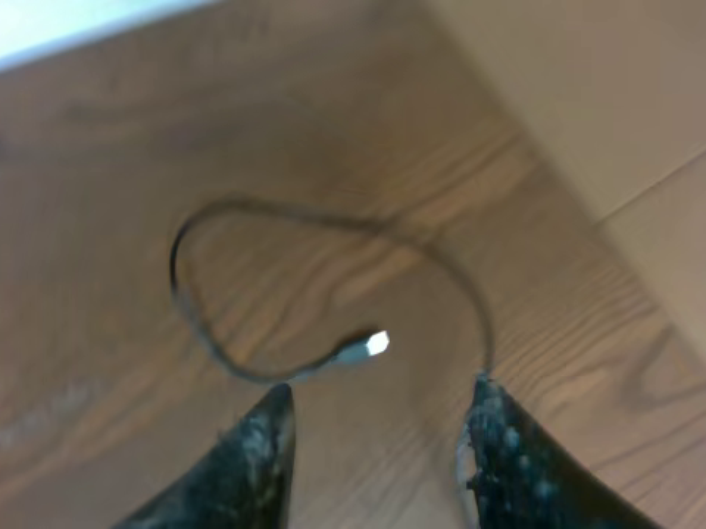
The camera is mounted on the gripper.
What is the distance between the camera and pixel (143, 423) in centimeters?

36.5

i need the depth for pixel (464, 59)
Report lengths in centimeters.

51.1

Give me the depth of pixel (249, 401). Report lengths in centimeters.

37.8

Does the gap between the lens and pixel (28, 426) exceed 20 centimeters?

Yes.

